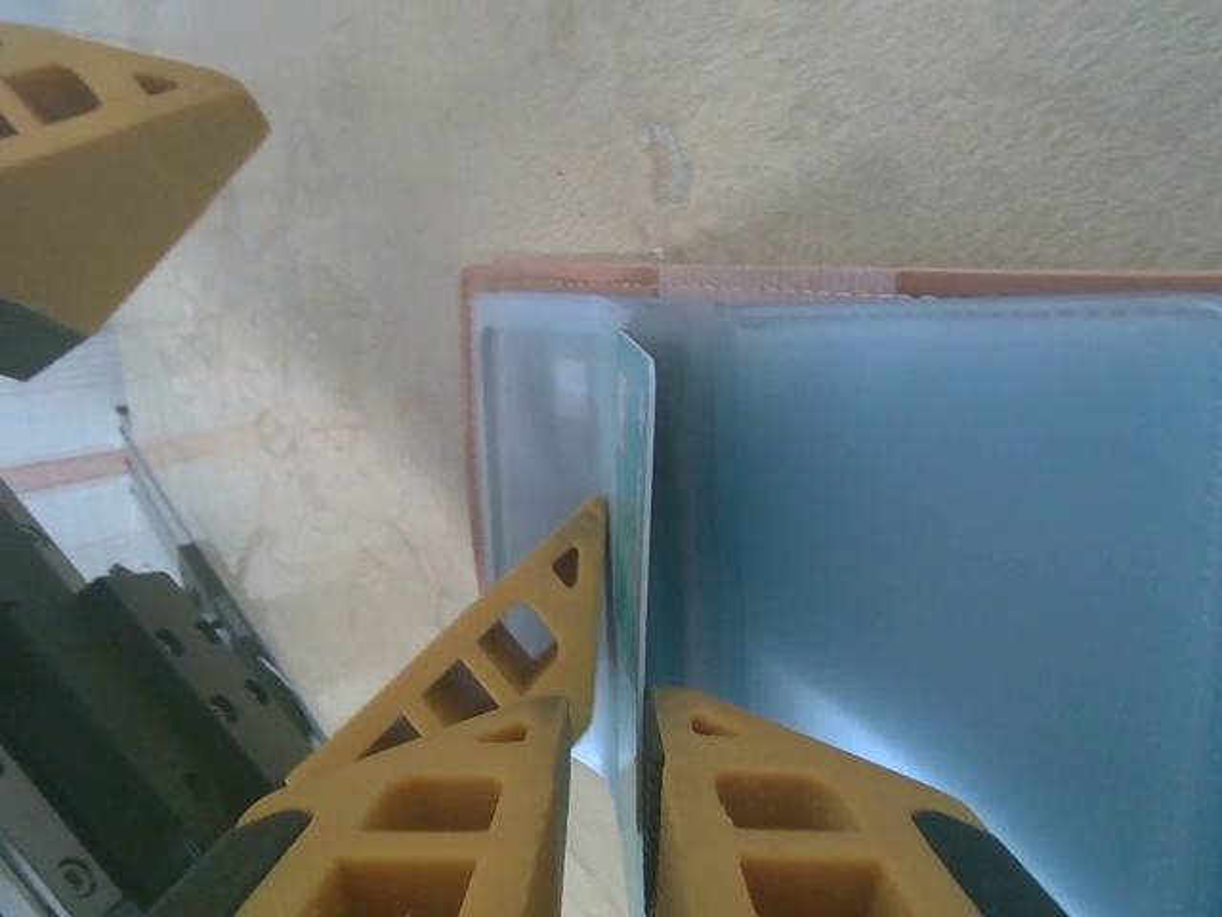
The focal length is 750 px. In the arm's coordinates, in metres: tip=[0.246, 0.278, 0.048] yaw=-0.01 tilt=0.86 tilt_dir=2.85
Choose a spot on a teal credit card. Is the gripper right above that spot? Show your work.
Teal credit card: pixel (631, 501)
Going straight down, the gripper lands at: (766, 642)
Gap right in the image ≈ -0.020 m
Gap up in the image ≈ 0.019 m
Image right, in the arm's axes = (cos(yaw), sin(yaw)) = (cos(-0.01), sin(-0.01)) = (1.000, -0.010)
Image up, in the arm's axes = (-sin(yaw), cos(yaw)) = (0.010, 1.000)
Move = gap right × image right + gap up × image up = -0.020 × (1.000, -0.010) + 0.019 × (0.010, 1.000) = (-0.020, 0.019) m
Target = tip + move = (0.246, 0.278) + (-0.020, 0.019) = (0.226, 0.297) m
Distance to move = √((-0.020)² + 0.019²) = 0.028 m
Lined up (within 0.02 m)? 0.028 ≥ 0.02, so no
